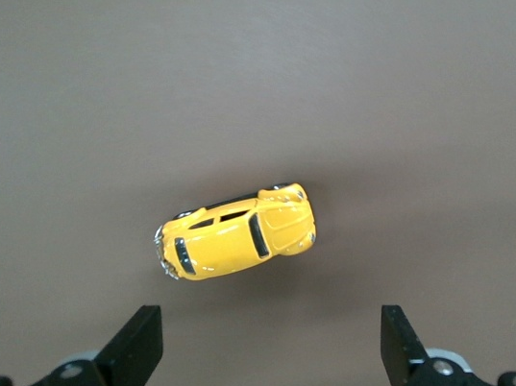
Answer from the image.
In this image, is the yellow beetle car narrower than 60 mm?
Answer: Yes.
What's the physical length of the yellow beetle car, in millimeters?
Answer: 110 mm.
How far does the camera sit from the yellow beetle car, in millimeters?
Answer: 236 mm.
